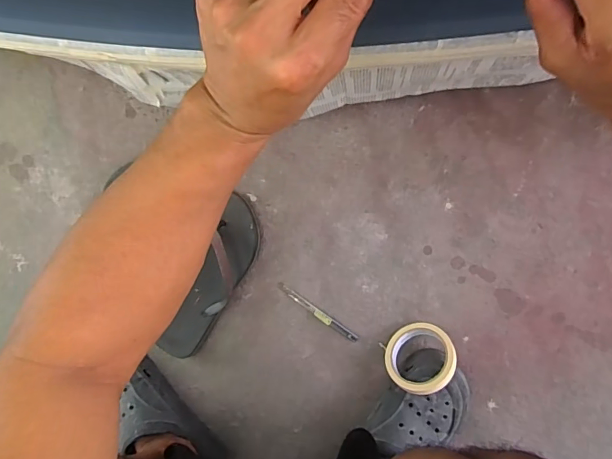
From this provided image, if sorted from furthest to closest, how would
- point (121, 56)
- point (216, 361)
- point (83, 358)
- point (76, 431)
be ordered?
point (216, 361) > point (121, 56) > point (83, 358) > point (76, 431)

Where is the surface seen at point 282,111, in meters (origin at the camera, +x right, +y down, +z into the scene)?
(-0.013, -0.071, 0.267)

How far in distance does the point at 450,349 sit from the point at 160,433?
43.9cm

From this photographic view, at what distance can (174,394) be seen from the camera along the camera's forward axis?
709mm

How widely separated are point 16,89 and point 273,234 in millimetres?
457

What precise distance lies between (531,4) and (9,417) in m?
0.36

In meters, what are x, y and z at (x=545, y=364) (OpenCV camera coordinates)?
(0.353, 0.199, 0.623)

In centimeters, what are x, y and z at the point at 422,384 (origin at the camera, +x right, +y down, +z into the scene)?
(16.0, 21.2, 58.5)

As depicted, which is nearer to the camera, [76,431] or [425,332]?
[76,431]

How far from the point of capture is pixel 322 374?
0.68 meters

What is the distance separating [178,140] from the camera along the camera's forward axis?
28.3 centimetres

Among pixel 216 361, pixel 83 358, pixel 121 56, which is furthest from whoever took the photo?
pixel 216 361

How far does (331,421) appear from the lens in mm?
675

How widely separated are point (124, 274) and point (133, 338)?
1.82 inches

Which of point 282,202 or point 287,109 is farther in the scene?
point 282,202

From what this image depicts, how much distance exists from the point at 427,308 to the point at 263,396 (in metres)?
0.30

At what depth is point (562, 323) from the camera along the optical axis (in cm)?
61.1

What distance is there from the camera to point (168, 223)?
0.937ft

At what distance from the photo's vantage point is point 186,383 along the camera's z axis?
27.98 inches

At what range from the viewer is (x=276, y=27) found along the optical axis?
22.2cm

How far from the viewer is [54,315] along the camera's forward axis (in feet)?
0.87

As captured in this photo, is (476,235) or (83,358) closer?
(83,358)

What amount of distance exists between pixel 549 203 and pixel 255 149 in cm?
48.1
